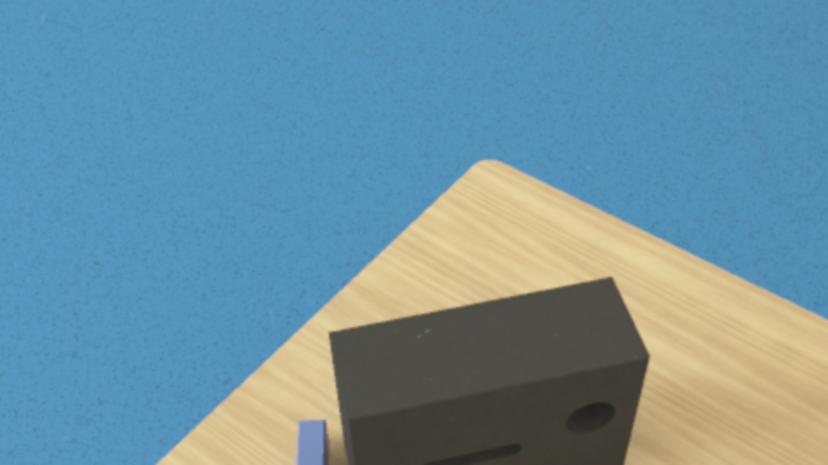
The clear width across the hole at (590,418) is 21 mm.
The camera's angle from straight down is 44 degrees.
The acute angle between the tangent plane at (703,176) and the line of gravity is 90 degrees.
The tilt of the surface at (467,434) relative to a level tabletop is 90 degrees.
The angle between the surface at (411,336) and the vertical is 90 degrees.
